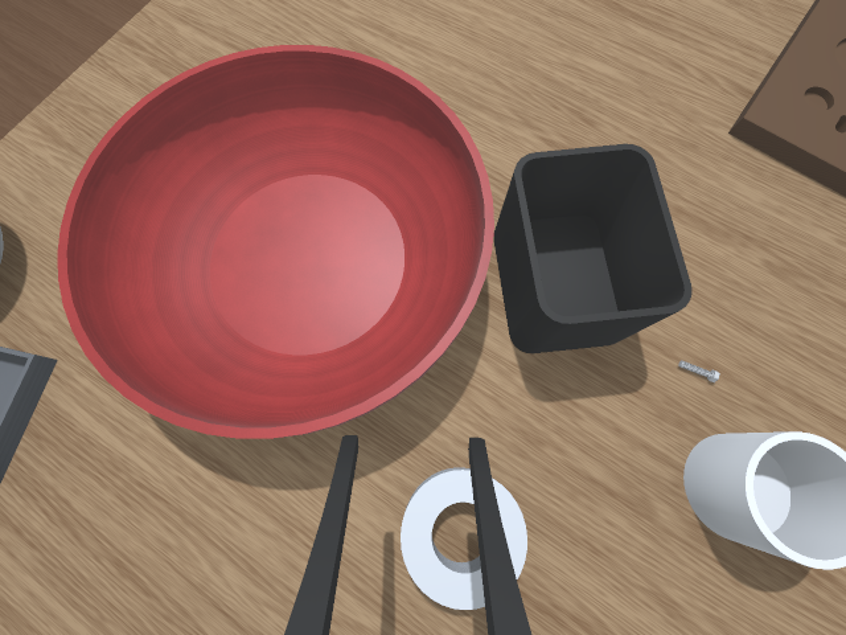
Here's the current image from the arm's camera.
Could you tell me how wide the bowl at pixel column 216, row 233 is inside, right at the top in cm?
20.8
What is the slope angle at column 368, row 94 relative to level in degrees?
70
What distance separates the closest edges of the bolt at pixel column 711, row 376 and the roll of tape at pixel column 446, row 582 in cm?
12.5
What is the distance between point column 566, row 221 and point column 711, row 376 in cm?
12.5
